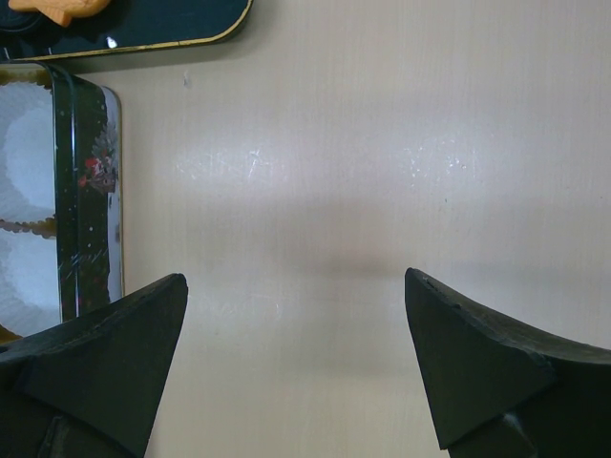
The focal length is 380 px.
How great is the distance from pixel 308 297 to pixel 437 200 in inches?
3.98

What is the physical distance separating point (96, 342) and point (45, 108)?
22.8cm

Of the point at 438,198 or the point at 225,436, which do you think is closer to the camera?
the point at 438,198

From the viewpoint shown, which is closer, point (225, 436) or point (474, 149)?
point (474, 149)

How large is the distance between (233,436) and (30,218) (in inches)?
7.96

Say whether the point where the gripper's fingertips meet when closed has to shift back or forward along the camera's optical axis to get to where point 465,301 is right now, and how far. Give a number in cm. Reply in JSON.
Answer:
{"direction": "back", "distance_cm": 4.3}

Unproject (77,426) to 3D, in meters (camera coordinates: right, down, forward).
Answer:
(-0.049, 0.041, 0.079)

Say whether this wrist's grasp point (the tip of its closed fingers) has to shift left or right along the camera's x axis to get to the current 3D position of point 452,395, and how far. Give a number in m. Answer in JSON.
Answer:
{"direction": "right", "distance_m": 0.044}

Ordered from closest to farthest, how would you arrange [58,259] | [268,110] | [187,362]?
1. [58,259]
2. [268,110]
3. [187,362]

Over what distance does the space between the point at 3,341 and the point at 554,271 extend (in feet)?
1.158

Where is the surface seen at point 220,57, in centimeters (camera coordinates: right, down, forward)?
(-5.6, -11.2, 24.1)

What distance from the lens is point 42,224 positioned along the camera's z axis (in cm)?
23.7

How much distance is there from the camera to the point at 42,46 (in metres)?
0.252

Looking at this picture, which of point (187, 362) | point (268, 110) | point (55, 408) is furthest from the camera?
point (187, 362)

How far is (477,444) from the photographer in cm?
8.6

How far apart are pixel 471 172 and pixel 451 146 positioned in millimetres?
20

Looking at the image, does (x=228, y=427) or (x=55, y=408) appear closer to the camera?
(x=55, y=408)

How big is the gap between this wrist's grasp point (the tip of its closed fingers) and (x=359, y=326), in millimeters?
110

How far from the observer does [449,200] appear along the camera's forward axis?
9.02 inches

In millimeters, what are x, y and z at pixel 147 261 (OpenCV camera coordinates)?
(-110, 21, 259)

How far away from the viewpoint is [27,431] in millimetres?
66

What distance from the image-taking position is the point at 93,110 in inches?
8.82

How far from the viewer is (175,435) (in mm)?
268

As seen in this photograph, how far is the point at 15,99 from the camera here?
0.242m

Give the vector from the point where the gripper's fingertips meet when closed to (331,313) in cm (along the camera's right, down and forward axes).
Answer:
(2.1, 3.4, 9.6)

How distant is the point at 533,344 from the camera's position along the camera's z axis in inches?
2.95

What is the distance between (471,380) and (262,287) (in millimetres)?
175
